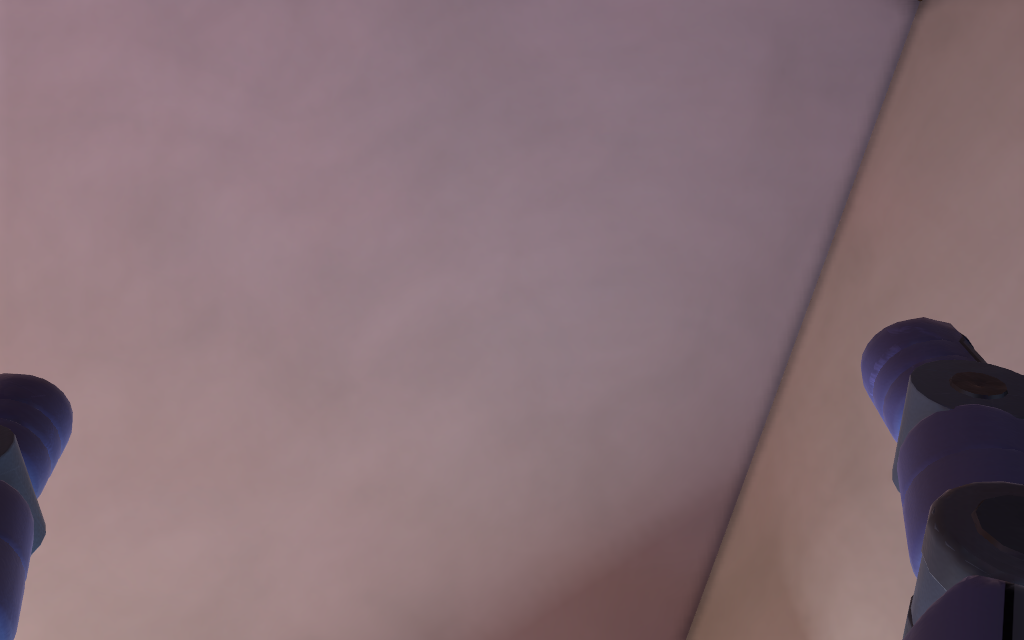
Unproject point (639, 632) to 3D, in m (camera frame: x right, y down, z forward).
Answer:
(0.276, 0.676, 1.740)

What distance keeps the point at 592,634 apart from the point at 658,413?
0.496 metres

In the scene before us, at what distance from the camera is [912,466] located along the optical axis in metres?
0.104

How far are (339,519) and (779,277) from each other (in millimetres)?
1057

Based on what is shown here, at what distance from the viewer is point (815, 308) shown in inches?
67.40

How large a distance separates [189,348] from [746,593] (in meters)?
1.198

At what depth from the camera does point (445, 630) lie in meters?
1.681

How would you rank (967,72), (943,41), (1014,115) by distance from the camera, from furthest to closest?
1. (943,41)
2. (967,72)
3. (1014,115)

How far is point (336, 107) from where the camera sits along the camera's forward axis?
1.584 metres

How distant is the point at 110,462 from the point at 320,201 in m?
0.653

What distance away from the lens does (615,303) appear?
168.6 centimetres

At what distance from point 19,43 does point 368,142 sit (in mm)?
661

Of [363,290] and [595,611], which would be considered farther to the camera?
[595,611]

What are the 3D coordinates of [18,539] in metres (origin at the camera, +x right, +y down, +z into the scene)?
(-0.062, 0.027, 0.100)

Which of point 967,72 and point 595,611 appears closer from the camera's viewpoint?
point 967,72

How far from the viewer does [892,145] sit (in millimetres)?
1641

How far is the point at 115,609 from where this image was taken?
1.587 metres

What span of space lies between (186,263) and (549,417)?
0.787 metres

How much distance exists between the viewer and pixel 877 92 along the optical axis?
1735 millimetres

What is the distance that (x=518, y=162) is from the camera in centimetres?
163.9

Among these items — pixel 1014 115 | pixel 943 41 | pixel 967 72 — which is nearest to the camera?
pixel 1014 115

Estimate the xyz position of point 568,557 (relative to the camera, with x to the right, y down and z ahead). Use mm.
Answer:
(120, 505, 1707)

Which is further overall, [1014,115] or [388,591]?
[388,591]
